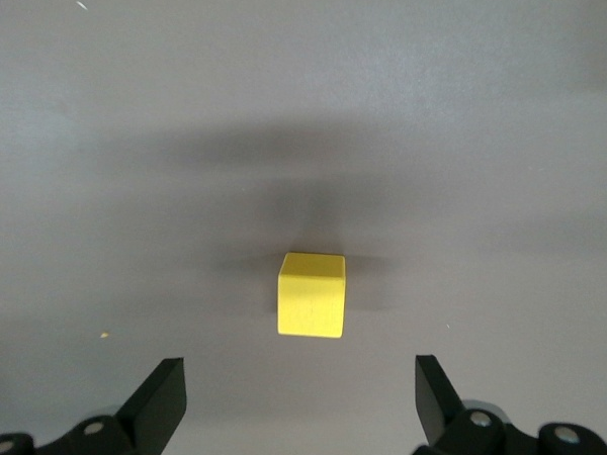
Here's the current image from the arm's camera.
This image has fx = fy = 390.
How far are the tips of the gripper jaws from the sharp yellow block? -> 12.3 cm
